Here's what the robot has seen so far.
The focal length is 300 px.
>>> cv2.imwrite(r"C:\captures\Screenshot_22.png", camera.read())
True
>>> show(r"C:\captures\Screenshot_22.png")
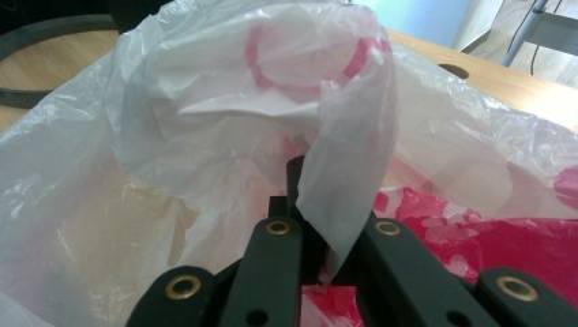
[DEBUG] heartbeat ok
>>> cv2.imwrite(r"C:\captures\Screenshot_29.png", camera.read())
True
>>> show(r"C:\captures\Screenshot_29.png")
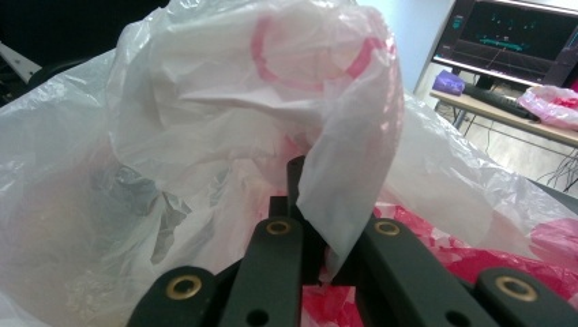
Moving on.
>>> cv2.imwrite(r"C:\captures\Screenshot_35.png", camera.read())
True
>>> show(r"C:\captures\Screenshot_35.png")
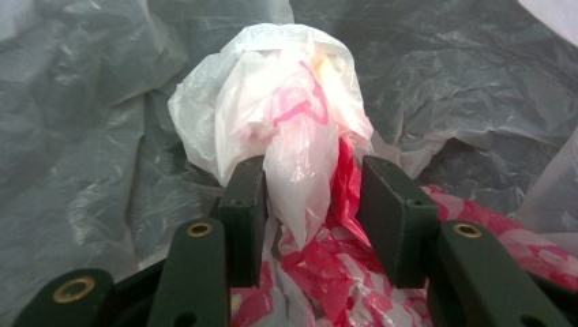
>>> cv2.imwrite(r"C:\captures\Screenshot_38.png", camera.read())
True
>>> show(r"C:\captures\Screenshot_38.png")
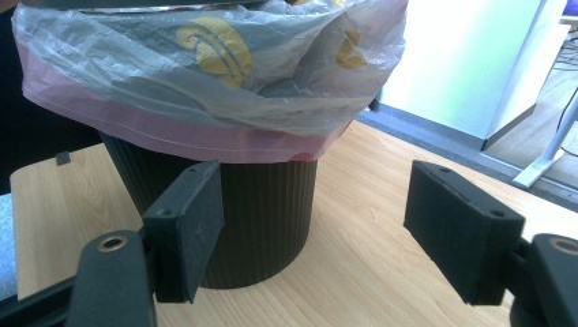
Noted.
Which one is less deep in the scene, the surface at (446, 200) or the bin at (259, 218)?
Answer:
the surface at (446, 200)
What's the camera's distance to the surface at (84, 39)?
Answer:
16.6 cm
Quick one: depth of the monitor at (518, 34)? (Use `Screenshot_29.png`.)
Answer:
144.3 cm
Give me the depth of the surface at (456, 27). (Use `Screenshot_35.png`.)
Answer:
14.3 cm
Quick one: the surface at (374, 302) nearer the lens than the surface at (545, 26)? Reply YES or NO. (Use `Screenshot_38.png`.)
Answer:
YES
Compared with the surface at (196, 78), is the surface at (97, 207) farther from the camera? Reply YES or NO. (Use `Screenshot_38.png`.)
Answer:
YES
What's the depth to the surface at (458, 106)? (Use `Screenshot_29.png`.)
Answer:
135.5 cm
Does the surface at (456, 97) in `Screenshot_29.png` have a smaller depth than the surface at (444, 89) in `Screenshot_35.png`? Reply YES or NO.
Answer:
NO
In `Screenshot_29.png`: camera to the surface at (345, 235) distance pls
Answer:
7.5 cm
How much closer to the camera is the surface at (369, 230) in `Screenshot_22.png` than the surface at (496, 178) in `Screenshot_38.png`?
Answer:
140.0 cm
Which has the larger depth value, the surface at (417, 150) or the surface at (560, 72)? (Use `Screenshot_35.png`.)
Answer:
the surface at (417, 150)
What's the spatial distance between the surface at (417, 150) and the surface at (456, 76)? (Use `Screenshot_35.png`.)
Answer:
4.3 cm
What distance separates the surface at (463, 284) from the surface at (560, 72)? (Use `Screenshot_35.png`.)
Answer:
12.2 cm
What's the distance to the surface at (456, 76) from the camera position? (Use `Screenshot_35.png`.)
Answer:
15.4 cm
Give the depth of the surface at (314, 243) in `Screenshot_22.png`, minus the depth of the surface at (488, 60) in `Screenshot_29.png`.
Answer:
-145.9 cm
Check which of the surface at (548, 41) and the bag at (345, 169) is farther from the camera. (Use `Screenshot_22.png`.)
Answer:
the surface at (548, 41)
